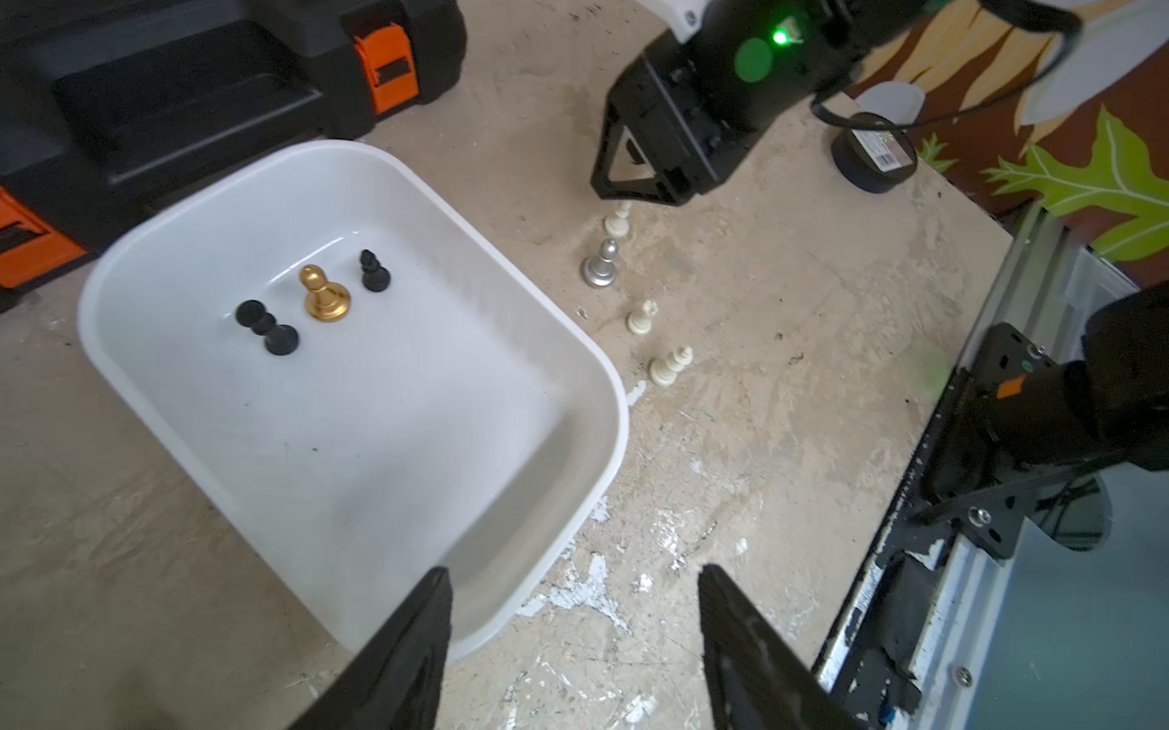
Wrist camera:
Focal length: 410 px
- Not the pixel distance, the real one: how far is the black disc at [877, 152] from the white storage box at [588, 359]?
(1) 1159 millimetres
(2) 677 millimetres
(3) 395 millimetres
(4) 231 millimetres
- 3
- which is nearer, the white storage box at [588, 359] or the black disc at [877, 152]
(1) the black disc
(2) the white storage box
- 2
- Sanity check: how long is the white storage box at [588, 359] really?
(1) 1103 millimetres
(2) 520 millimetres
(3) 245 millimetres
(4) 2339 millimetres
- 3
